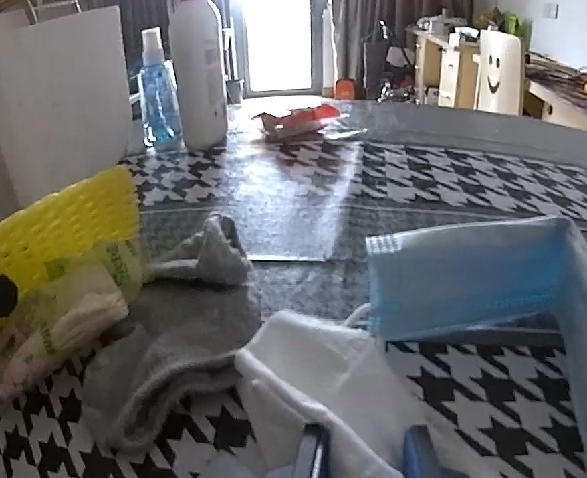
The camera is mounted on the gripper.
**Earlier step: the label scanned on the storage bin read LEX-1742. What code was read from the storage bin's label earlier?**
LEX-1742

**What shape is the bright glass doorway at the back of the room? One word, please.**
Rectangular

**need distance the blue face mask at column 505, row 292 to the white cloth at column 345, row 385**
83 mm.

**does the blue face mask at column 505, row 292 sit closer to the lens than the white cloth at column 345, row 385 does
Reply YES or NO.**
NO.

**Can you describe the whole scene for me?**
A gripper is reaching in from the bottom edge toward a white fabric item on a table with a black and white houndstooth pattern. Around it lie a grey fabric item, a pleated face mask and something bright yellow with a bumpy texture, while bottles and a red package sit farther back. Beyond the table is a room with curtains, a bright doorway and cluttered desks.

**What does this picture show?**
It shows a cluttered table with a patterned cover, holding crumpled fabric items, a disposable face mask and some bottles, with a room and a bright doorway behind.

